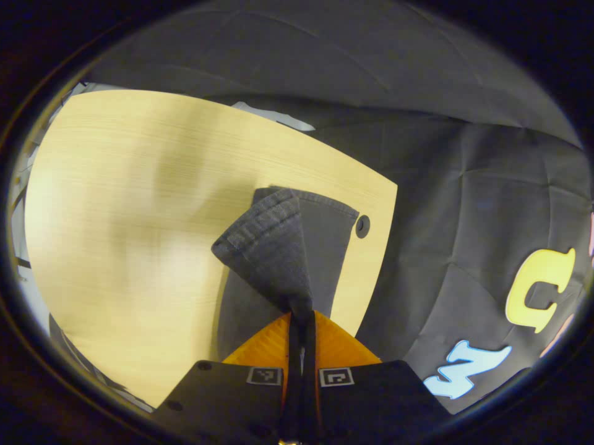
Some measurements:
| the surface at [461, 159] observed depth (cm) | 54.5 |
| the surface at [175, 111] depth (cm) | 18.9 |
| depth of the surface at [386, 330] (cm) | 55.0 |
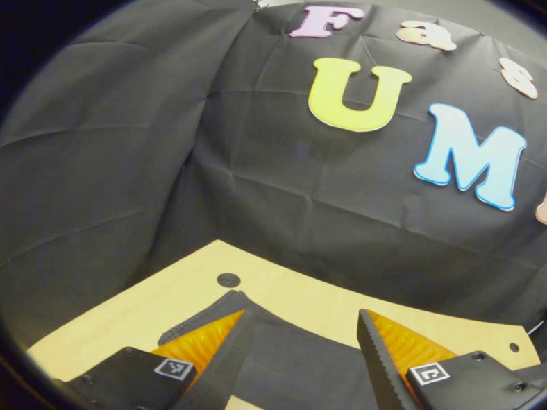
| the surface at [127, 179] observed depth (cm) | 79.5 |
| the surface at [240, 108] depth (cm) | 86.9 |
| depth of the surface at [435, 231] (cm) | 50.1 |
